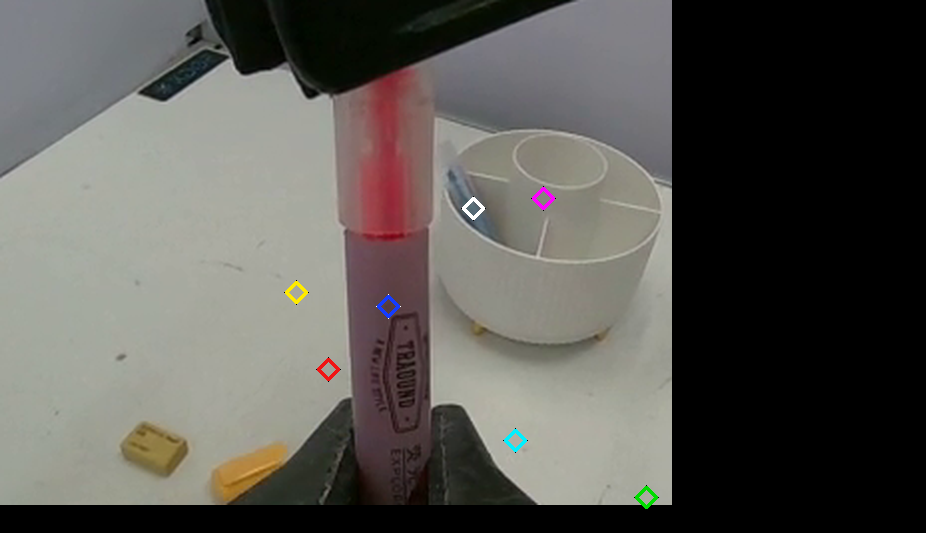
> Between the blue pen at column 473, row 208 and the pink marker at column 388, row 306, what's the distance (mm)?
428
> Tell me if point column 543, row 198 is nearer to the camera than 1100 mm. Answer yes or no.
yes
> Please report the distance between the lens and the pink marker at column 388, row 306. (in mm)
104
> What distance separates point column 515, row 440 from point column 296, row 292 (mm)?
198
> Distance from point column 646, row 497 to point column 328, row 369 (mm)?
222
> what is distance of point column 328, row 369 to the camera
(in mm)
530
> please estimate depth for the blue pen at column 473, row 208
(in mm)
522
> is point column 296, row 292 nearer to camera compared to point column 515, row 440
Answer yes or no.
no
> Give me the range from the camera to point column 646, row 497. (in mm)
445
